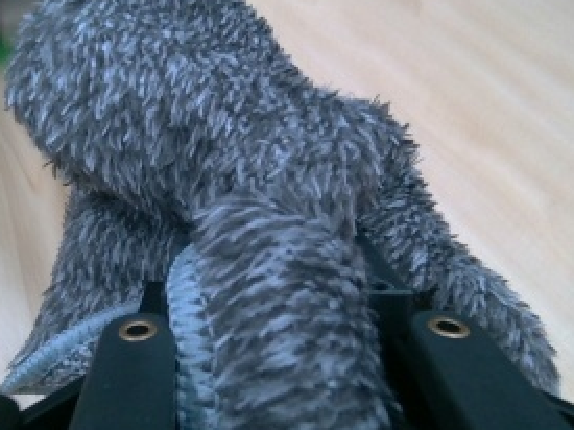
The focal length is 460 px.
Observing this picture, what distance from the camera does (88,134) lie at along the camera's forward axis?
95 millimetres

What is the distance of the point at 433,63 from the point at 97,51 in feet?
0.842

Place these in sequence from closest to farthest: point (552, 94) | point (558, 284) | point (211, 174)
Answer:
point (211, 174), point (558, 284), point (552, 94)

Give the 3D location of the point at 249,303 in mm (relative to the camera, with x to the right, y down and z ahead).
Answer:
(-6, 14, 70)

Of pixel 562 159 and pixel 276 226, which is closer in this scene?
pixel 276 226

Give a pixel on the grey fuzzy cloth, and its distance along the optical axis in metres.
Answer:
(224, 161), 0.090 metres

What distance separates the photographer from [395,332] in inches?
3.12

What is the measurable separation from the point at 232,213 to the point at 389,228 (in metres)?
0.039

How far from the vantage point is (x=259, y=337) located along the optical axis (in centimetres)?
6.7

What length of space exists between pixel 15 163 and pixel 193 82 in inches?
6.66

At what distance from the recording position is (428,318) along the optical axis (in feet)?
0.250

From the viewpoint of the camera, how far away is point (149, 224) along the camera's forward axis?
100mm

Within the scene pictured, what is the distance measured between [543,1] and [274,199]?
388mm

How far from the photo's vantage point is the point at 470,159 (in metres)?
0.257

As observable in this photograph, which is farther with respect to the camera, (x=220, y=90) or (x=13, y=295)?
(x=13, y=295)

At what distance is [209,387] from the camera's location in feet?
0.219

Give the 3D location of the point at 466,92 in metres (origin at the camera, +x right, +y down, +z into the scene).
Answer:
(0.108, -0.074, 0.293)

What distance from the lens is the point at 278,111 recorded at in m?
0.097
